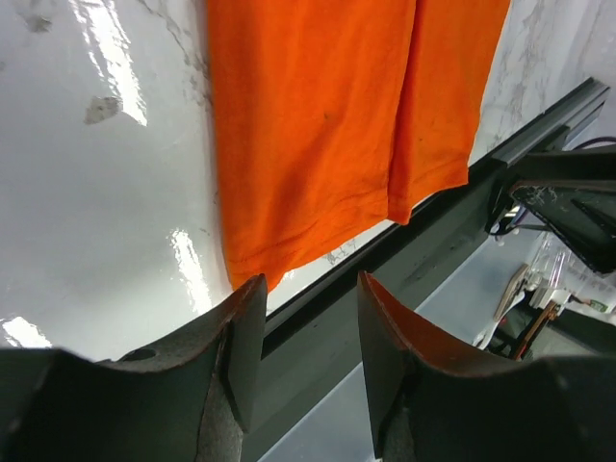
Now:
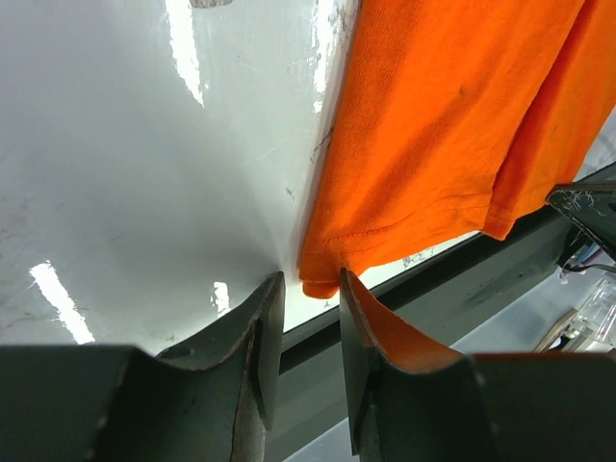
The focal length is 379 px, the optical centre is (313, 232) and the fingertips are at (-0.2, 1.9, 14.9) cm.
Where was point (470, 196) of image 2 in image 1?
[366, 194]
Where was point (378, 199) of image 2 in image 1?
[280, 217]
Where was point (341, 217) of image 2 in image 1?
[250, 238]
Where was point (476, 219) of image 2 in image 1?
[379, 211]
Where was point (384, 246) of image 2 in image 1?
[299, 252]
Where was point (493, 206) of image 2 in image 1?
[391, 197]
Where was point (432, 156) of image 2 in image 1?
[318, 171]
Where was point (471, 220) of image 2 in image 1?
[373, 213]
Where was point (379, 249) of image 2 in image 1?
[295, 255]
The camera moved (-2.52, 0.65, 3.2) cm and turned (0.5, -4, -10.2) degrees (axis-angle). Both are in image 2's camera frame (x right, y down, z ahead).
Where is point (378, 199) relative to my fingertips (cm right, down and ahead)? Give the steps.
Match in image 1: (280, 217)
Lens distortion: small
Corrected for the turn = (280, 217) rotated by (-0.5, 4, 10.2) degrees = (309, 217)
Shift in x = 309 − 378 = -69 px
Pixels from centre = 309 − 313 = -4 px
Depth = (focal length × move right − pixels from centre × move ahead) / shift = (379 × (-2.52) − (-4) × 3.2) / (-69) = (-955.08 − (-12.8)) / (-69) = -942.28 / (-69) = 13.7 cm
Right of the camera = (x − centre x) × depth / focal length = (378 − 313) × 13.7 / 379 = 2.3 cm
Down from the camera = (y − centre y) × depth / focal length = (199 − 232) × 13.7 / 379 = -1.2 cm
Offset = (right, down, depth) − fingertips = (2.3, -1.2, 13.7) − (-0.2, 1.9, 14.9) = (2.5, -3.1, -1.2) cm
Between the fingers? no
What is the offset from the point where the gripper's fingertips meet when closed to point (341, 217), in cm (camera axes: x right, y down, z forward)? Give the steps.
Match in image 1: (250, 238)
Lens distortion: small
Corrected for the turn = (250, 238) rotated by (-0.5, 4, 10.2) degrees = (276, 232)
Shift in x = 276 − 341 = -65 px
Pixels from centre = 276 − 313 = -37 px
Depth = (focal length × move right − pixels from centre × move ahead) / shift = (379 × (-2.52) − (-37) × 3.2) / (-65) = (-955.08 − (-118.4)) / (-65) = -836.68 / (-65) = 12.9 cm
Right of the camera = (x − centre x) × depth / focal length = (341 − 313) × 12.9 / 379 = 1.0 cm
Down from the camera = (y − centre y) × depth / focal length = (217 − 232) × 12.9 / 379 = -0.5 cm
Offset = (right, down, depth) − fingertips = (1.0, -0.5, 12.9) − (-0.2, 1.9, 14.9) = (1.2, -2.4, -2.0) cm
Between the fingers? no
